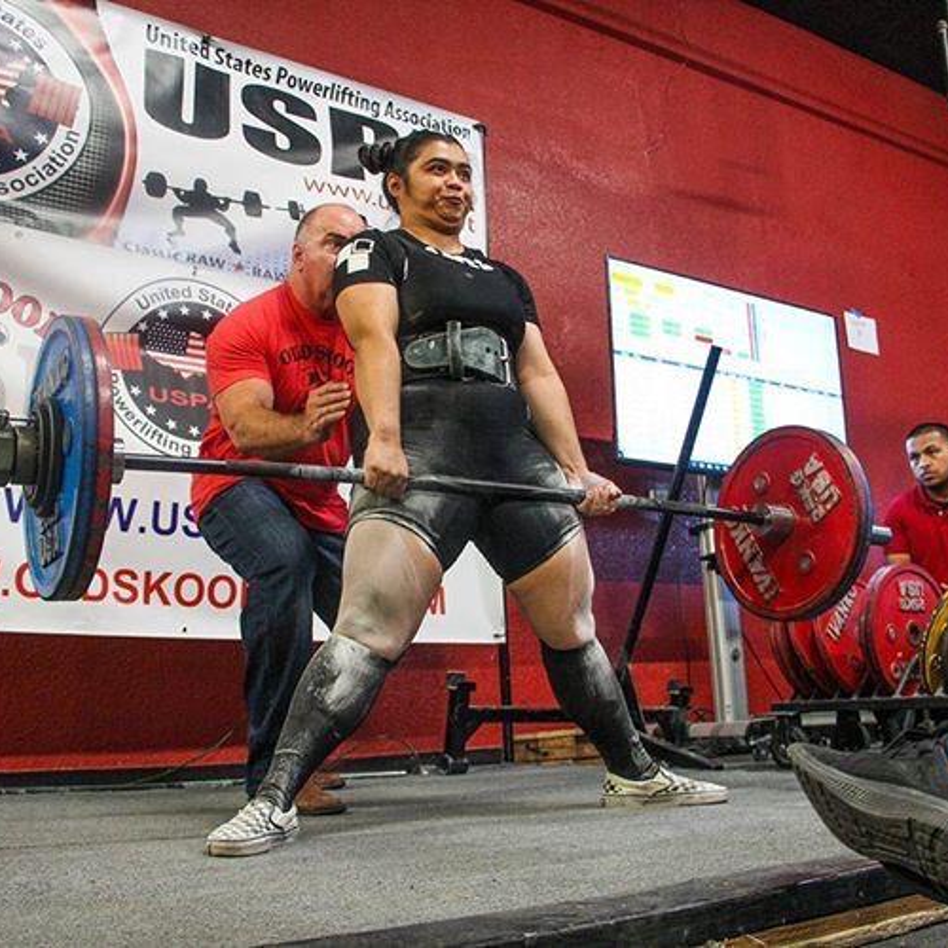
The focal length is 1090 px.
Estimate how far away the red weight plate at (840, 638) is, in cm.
333.8
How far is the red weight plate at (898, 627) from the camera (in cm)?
313.7
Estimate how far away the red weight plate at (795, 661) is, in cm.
338.5
